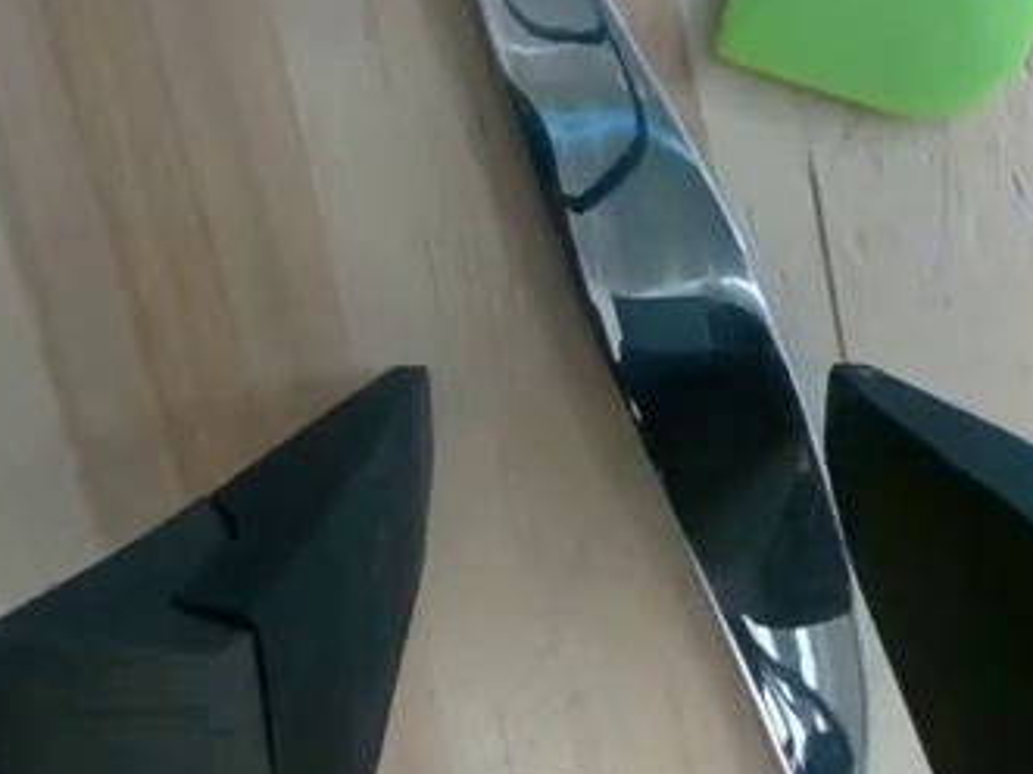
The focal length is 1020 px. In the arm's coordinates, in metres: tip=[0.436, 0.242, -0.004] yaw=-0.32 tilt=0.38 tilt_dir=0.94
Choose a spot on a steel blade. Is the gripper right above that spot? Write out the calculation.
Steel blade: pixel (591, 160)
Spot straight below the gripper: (655, 422)
Gap right in the image ≈ -0.007 m
Gap up in the image ≈ 0.028 m
Image right, in the arm's axes = (cos(yaw), sin(yaw)) = (cos(-0.32), sin(-0.32)) = (0.949, -0.315)
Image up, in the arm's axes = (-sin(yaw), cos(yaw)) = (0.315, 0.949)
Move = gap right · image right + gap up · image up = -0.007 · (0.949, -0.315) + 0.028 · (0.315, 0.949) = (0.002, 0.029) m
Target = tip + move = (0.436, 0.242) + (0.002, 0.029) = (0.438, 0.271) m
Distance to move = √(0.002² + 0.029²) = 0.029 m
Lined up (within 0.02 m)? 0.029 ≥ 0.02, so no
